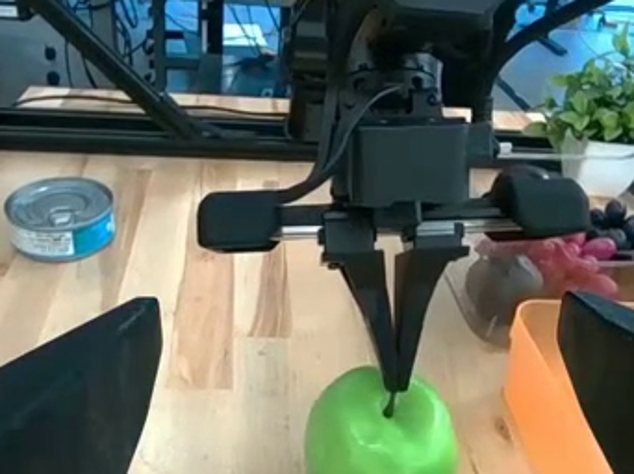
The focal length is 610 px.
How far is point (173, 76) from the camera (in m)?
2.928
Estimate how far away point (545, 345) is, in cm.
40.2
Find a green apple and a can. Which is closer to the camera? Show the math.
Green apple: at (380, 460), depth ≈ 28.2 cm
Can: at (58, 210), depth ≈ 49.2 cm
Depths: 28.2 < 49.2
Closer to the camera: green apple
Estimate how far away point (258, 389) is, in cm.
39.4
